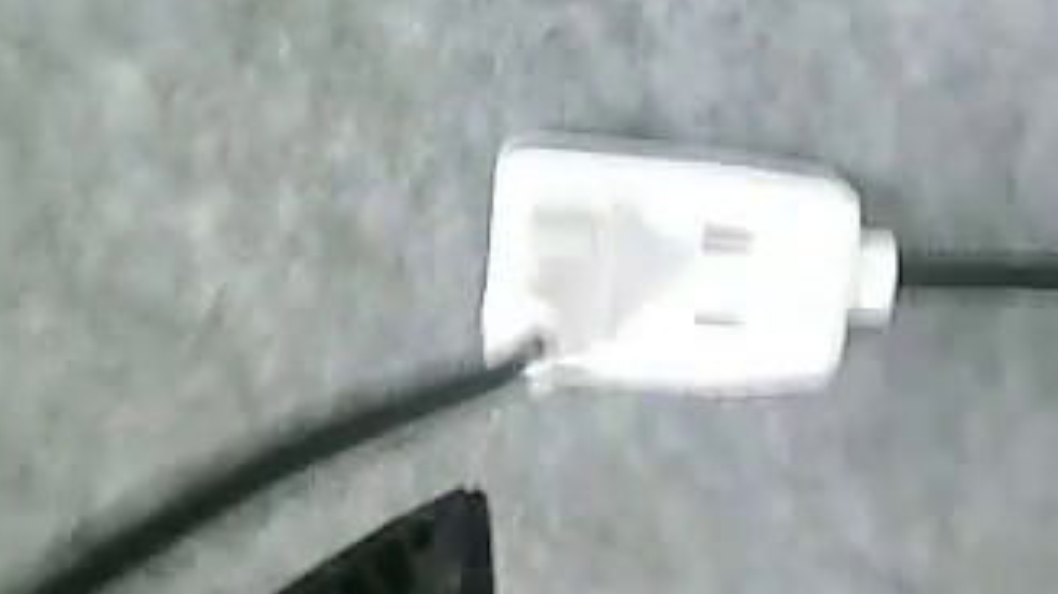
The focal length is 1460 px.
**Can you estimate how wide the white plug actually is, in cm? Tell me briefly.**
Somewhere near 3.3 cm.

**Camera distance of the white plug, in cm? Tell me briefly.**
Depth: 19.6 cm.

